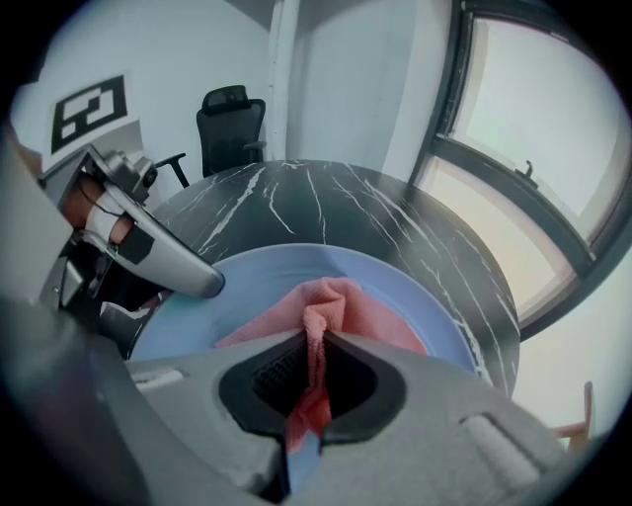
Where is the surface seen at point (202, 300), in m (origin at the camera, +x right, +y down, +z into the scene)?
(-0.095, 0.040, 0.102)

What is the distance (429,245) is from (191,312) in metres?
0.32

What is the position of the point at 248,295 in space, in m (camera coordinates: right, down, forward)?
(-0.061, 0.037, 0.121)

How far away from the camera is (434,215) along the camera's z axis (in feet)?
1.00

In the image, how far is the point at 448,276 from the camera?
0.17m

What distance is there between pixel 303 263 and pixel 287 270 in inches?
0.63

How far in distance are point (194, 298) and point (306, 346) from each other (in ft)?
0.32

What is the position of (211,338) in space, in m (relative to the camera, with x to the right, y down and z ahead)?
(-0.087, 0.070, 0.097)

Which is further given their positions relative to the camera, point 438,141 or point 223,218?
point 438,141

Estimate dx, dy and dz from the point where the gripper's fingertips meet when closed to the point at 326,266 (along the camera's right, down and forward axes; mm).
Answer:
(16, -40, 35)

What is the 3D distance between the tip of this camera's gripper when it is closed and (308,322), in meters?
0.003

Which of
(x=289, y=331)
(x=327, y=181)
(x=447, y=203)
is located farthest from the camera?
(x=447, y=203)

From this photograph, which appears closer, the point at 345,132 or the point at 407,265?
the point at 407,265

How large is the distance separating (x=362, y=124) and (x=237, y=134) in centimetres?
83.3

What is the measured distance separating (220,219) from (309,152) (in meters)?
0.89

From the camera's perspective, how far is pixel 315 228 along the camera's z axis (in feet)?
0.71

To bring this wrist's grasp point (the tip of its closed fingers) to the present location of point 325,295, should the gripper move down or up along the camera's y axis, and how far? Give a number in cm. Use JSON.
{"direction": "up", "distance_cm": 1.9}

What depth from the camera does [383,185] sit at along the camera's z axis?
397 millimetres

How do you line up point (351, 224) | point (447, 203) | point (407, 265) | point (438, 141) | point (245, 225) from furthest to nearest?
point (447, 203) > point (438, 141) > point (351, 224) > point (245, 225) > point (407, 265)

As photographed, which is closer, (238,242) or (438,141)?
(238,242)

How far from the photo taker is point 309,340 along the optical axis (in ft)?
0.31

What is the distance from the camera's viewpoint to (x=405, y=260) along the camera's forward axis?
0.619 feet

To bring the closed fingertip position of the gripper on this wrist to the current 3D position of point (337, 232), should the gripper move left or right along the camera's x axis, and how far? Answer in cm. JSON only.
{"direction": "right", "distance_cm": 3.6}

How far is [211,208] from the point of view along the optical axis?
0.24 m

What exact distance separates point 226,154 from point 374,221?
1.15m

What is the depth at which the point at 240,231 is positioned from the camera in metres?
0.20

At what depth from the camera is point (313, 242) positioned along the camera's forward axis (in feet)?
0.64
